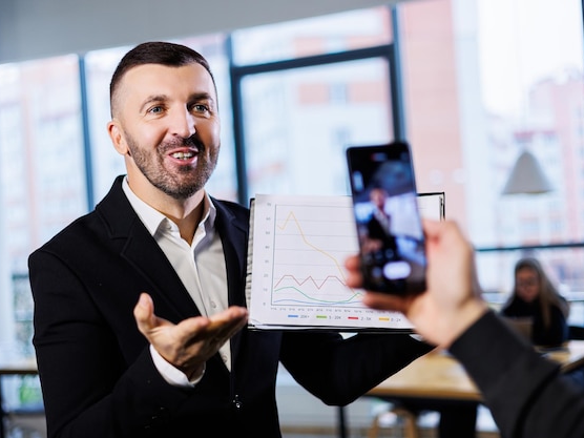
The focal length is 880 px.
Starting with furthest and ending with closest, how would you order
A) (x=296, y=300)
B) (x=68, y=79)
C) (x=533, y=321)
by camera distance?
(x=68, y=79) > (x=533, y=321) > (x=296, y=300)

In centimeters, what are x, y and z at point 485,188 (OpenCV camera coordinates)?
(144, -23, 650)

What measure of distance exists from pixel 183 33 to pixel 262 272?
17.2 feet

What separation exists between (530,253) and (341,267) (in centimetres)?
480

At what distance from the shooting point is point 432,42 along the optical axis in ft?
21.6

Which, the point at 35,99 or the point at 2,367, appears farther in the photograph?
the point at 35,99

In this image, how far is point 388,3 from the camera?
624 centimetres

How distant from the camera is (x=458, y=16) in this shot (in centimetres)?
649

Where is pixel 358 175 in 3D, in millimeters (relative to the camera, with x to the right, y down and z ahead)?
(90, -58, 1180)

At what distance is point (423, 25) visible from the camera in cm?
660

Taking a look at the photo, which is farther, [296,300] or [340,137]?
[340,137]

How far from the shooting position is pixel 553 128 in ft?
20.8

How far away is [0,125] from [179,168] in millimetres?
5760

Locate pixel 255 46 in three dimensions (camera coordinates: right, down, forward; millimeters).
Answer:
(-294, -1396, 7100)

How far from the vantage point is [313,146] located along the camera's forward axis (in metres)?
6.95

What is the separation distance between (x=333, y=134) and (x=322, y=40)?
0.74m

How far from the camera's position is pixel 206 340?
54.2 inches

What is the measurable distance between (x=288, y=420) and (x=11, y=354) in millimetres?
2160

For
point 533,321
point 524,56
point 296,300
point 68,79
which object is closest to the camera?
point 296,300

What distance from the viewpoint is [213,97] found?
1943mm

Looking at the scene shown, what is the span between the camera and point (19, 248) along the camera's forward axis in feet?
25.1

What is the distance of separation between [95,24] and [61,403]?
5831mm

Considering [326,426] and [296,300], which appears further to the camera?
[326,426]
